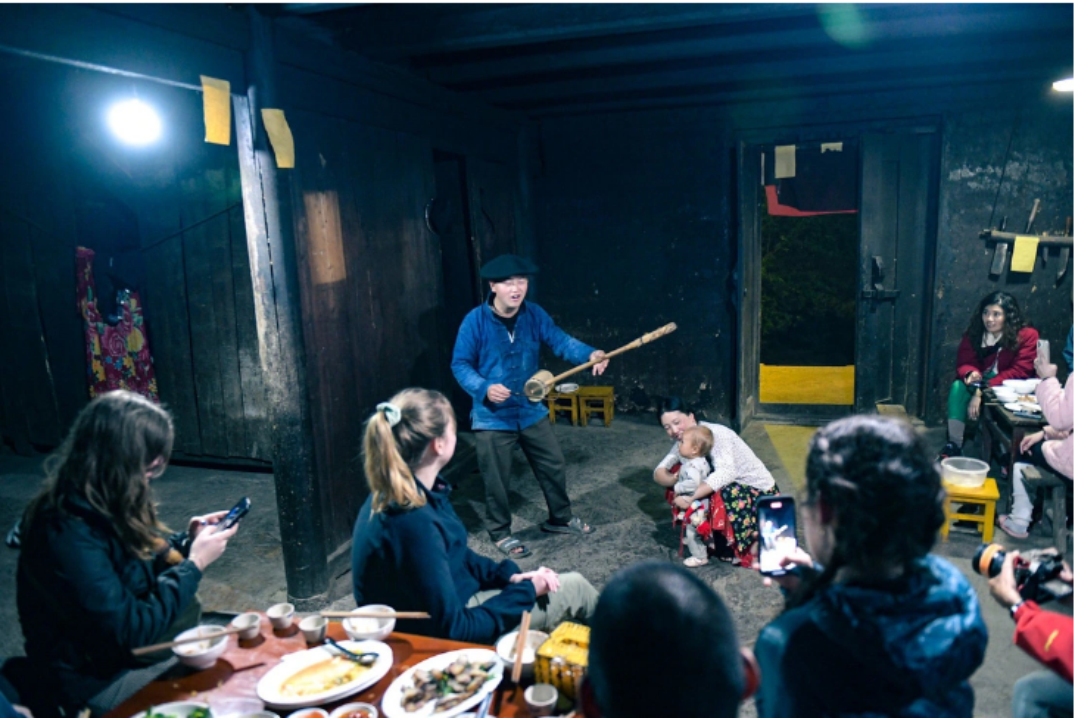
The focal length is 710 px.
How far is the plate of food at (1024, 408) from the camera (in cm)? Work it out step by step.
Endpoints: (1004, 405), (1040, 410)
True size ≈ 26.5 cm
Apparent size = sqrt((1040 - 1004)^2 + (410 - 405)^2) = 36 px
Depth = focal length * true size / apparent size = 710 * 26.5 / 36 = 522.6 cm
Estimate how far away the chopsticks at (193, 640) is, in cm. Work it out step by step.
Endpoints: (131, 652), (236, 628)
True size ≈ 34.9 cm
Apparent size = sqrt((236 - 131)^2 + (652 - 628)^2) = 108 px
Depth = focal length * true size / apparent size = 710 * 34.9 / 108 = 229.4 cm
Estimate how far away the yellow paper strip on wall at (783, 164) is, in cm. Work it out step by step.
Endpoints: (785, 145), (785, 178)
True size ≈ 37.1 cm
Apparent size = 178 - 145 = 33 px
Depth = focal length * true size / apparent size = 710 * 37.1 / 33 = 798.2 cm
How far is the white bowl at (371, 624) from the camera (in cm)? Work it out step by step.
Endpoints: (341, 621), (396, 620)
True size ≈ 18.9 cm
Apparent size = sqrt((396 - 341)^2 + (621 - 620)^2) = 55 px
Depth = focal length * true size / apparent size = 710 * 18.9 / 55 = 244.0 cm
